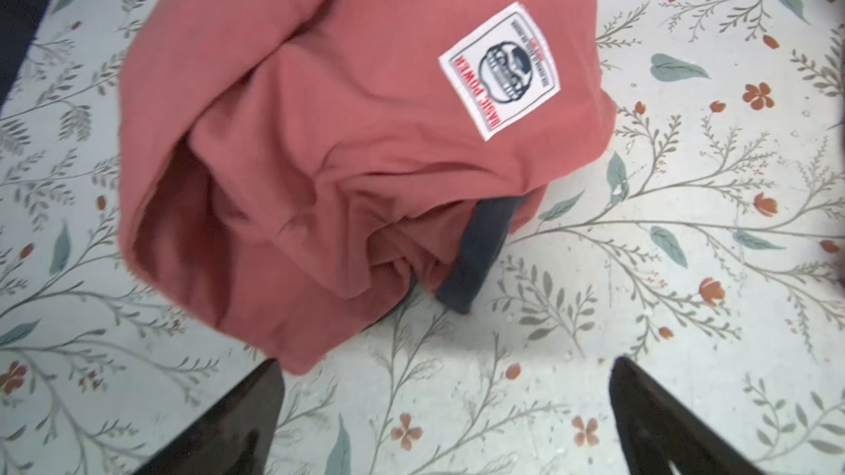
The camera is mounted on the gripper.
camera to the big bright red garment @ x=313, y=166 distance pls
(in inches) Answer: roughly 5.8in
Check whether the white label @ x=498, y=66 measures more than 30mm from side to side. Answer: yep
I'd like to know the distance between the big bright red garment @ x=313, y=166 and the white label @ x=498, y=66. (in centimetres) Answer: roughly 9.0cm
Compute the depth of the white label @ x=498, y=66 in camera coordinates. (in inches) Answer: roughly 5.3in
